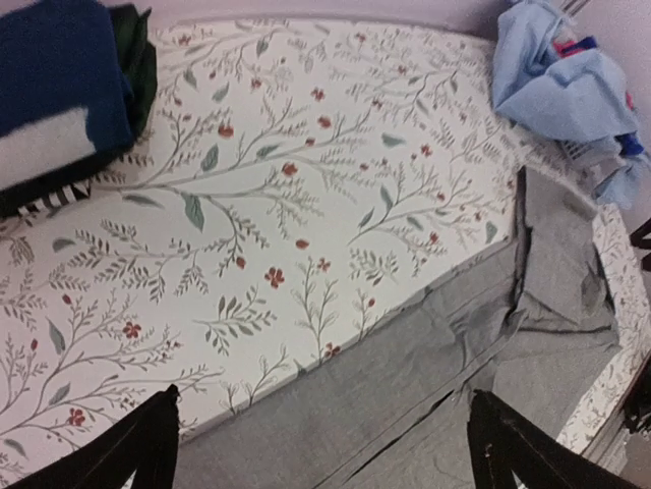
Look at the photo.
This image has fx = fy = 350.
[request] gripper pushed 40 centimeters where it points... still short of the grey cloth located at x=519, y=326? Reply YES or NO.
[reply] NO.
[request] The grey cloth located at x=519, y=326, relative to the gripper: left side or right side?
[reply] Looks like right.
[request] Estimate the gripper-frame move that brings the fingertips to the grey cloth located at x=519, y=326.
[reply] You'd move 22.4 centimeters to the right, 15.1 centimeters down and 20.8 centimeters forward.
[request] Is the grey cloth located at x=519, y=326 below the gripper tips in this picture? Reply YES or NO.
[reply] NO.
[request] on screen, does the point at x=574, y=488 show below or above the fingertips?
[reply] The point at x=574, y=488 appears below the fingertips in the picture.
